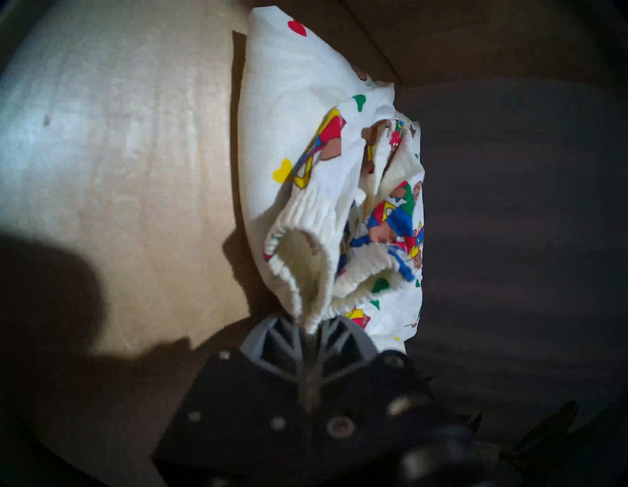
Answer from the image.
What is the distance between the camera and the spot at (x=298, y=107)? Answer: 100 millimeters.
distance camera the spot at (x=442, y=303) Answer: 796 millimeters.
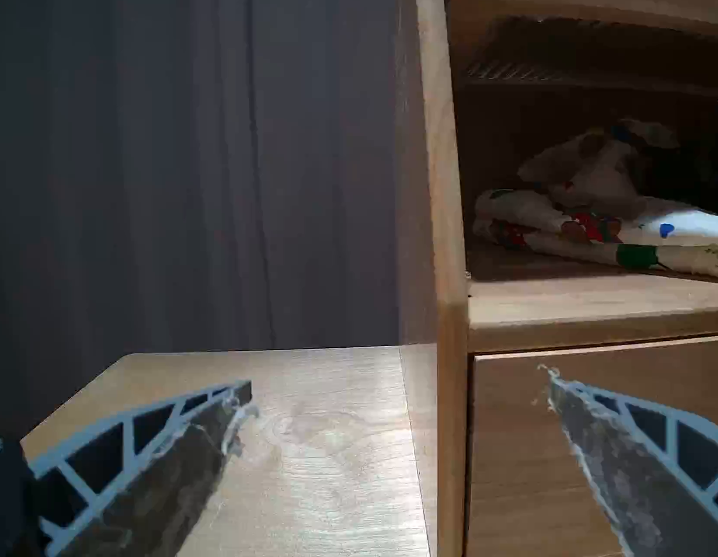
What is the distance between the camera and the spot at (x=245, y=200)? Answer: 1078 millimeters.
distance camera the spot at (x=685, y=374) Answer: 181 millimeters.
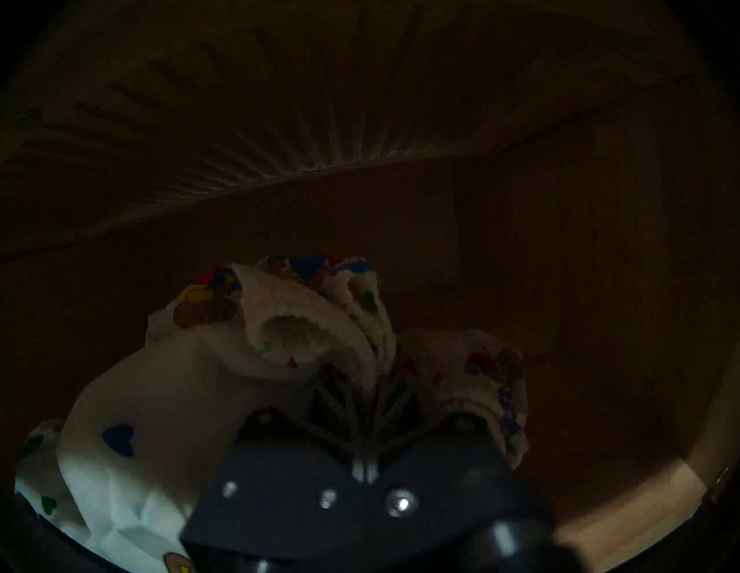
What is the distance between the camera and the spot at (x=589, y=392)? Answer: 138 millimeters.
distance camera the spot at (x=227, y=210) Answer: 321 millimeters.
